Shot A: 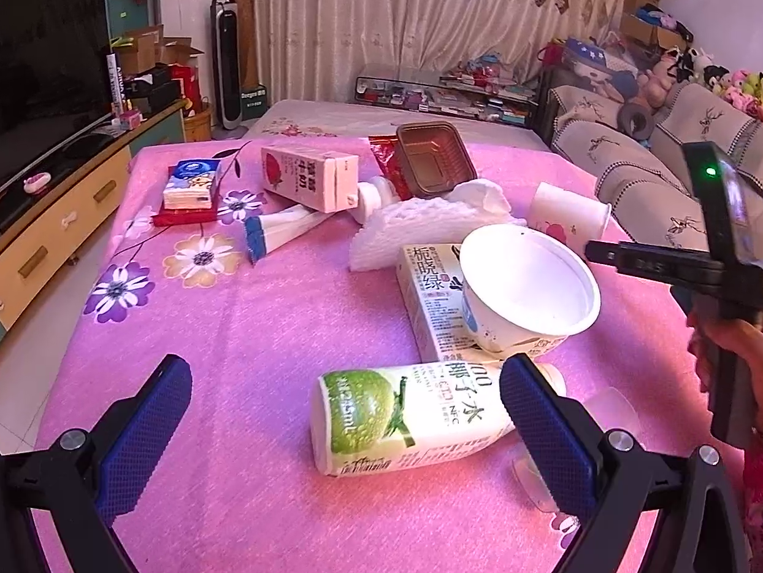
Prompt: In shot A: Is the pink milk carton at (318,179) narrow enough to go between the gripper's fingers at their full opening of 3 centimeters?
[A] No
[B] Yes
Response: [A]

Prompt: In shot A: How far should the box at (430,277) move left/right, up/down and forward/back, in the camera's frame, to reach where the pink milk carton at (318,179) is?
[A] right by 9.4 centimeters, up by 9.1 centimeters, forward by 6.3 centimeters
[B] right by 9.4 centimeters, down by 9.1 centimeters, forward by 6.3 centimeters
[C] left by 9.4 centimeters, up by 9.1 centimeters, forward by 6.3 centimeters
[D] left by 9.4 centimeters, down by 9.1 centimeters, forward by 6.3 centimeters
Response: [C]

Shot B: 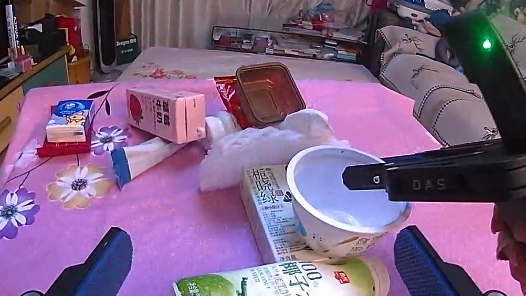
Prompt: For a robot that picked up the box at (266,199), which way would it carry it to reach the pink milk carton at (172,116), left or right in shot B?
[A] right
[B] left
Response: [B]

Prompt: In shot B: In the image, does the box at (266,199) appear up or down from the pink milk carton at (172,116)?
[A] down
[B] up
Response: [A]

